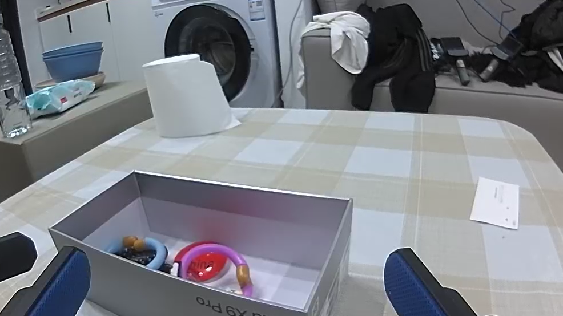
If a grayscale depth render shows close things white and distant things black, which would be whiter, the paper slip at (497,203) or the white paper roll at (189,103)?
The paper slip.
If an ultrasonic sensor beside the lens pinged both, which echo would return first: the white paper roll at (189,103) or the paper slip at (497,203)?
The paper slip.
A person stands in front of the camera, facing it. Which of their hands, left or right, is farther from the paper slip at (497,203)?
Right.
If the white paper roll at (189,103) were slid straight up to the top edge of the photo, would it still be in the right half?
No.
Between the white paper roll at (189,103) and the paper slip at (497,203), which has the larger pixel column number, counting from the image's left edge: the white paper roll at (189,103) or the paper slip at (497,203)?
The paper slip.
